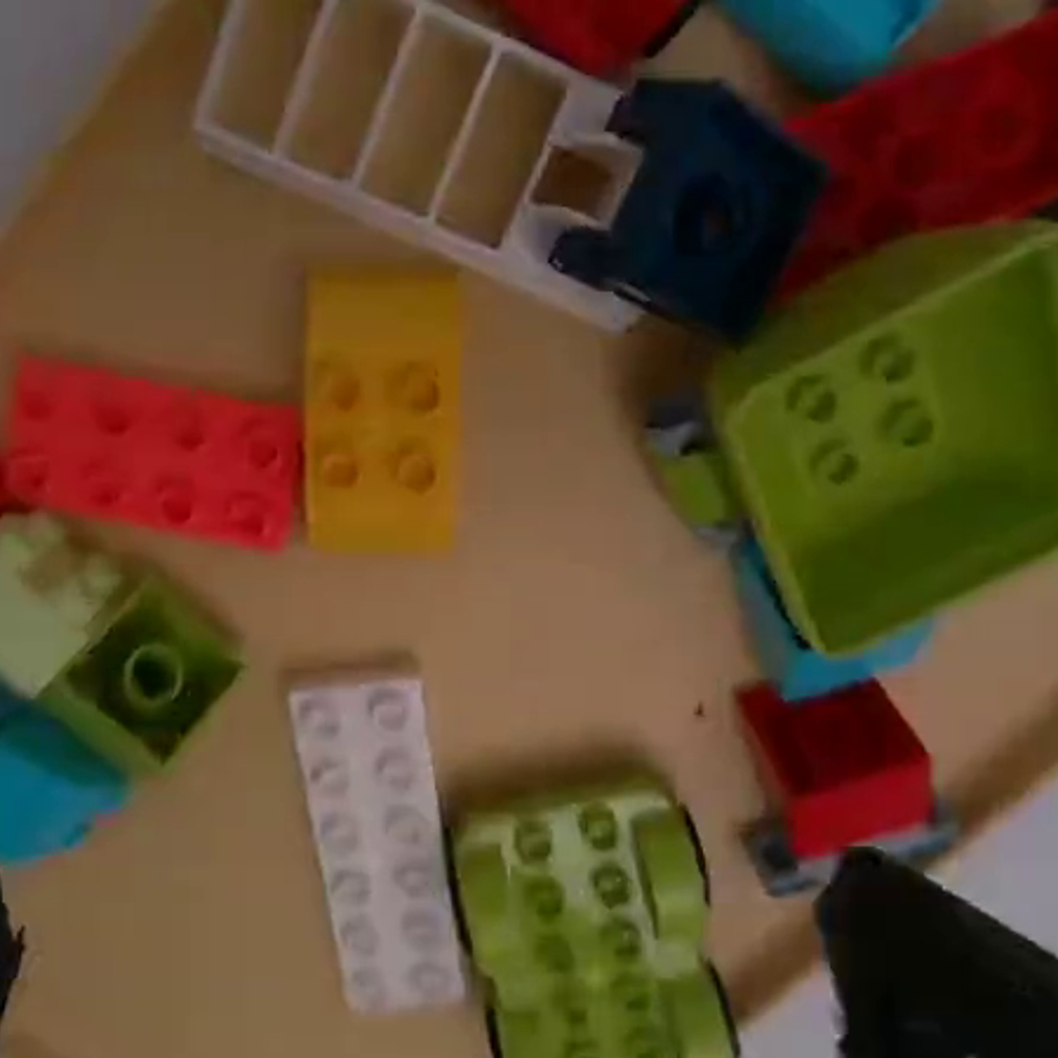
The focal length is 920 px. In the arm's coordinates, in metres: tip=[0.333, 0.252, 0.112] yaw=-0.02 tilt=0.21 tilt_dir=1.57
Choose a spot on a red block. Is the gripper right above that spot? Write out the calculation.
Red block: at (156, 450)
Spot straight below the gripper: (422, 585)
Offset right in the picture ≈ -0.058 m
Offset up in the picture ≈ 0.035 m
Picture right, in the arm's axes = (cos(yaw), sin(yaw)) = (cos(-0.02), sin(-0.02)) = (1.000, -0.020)
Picture up, in the arm's axes = (-sin(yaw), cos(yaw)) = (0.020, 1.000)
Move = offset right × picture right + offset up × picture up = -0.058 × (1.000, -0.020) + 0.035 × (0.020, 1.000) = (-0.057, 0.036) m
Goal = tip + move = (0.333, 0.252) + (-0.057, 0.036) = (0.276, 0.288) m
Length of the move = √((-0.057)² + 0.036²) = 0.067 m
Lined up (within 0.02 m)? 0.067 ≥ 0.02, so no
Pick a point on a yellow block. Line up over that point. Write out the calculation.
Yellow block: at (382, 412)
Spot straight below the gripper: (422, 585)
Offset right in the picture ≈ -0.008 m
Offset up in the picture ≈ 0.043 m
Picture right, in the arm's axes = (cos(yaw), sin(yaw)) = (cos(-0.02), sin(-0.02)) = (1.000, -0.020)
Picture up, in the arm's axes = (-sin(yaw), cos(yaw)) = (0.020, 1.000)
Move = offset right × picture right + offset up × picture up = -0.008 × (1.000, -0.020) + 0.043 × (0.020, 1.000) = (-0.007, 0.043) m
Goal = tip + move = (0.333, 0.252) + (-0.007, 0.043) = (0.326, 0.295) m
Length of the move = √((-0.007)² + 0.043²) = 0.044 m
Lined up before the move (within 0.02 m)? 0.044 ≥ 0.02, so no
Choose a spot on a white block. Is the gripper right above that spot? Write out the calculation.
White block: at (377, 845)
Spot straight below the gripper: (422, 585)
Offset right in the picture ≈ -0.012 m
Offset up in the picture ≈ -0.068 m
Picture right, in the arm's axes = (cos(yaw), sin(yaw)) = (cos(-0.02), sin(-0.02)) = (1.000, -0.020)
Picture up, in the arm's axes = (-sin(yaw), cos(yaw)) = (0.020, 1.000)
Move = offset right × picture right + offset up × picture up = -0.012 × (1.000, -0.020) + (-0.068) × (0.020, 1.000) = (-0.013, -0.068) m
Goal = tip + move = (0.333, 0.252) + (-0.013, -0.068) = (0.320, 0.184) m
Length of the move = √((-0.013)² + (-0.068)²) = 0.069 m
Lined up (within 0.02 m)? 0.069 ≥ 0.02, so no
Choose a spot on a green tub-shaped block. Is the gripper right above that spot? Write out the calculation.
Green tub-shaped block: at (915, 436)
Spot straight below the gripper: (422, 585)
Offset right in the picture ≈ 0.096 m
Offset up in the picture ≈ 0.039 m
Picture right, in the arm's axes = (cos(yaw), sin(yaw)) = (cos(-0.02), sin(-0.02)) = (1.000, -0.020)
Picture up, in the arm's axes = (-sin(yaw), cos(yaw)) = (0.020, 1.000)
Move = offset right × picture right + offset up × picture up = 0.096 × (1.000, -0.020) + 0.039 × (0.020, 1.000) = (0.097, 0.037) m
Goal = tip + move = (0.333, 0.252) + (0.097, 0.037) = (0.430, 0.289) m
Length of the move = √(0.097² + 0.037²) = 0.104 m
Lined up (within 0.02 m)? 0.104 ≥ 0.02, so no
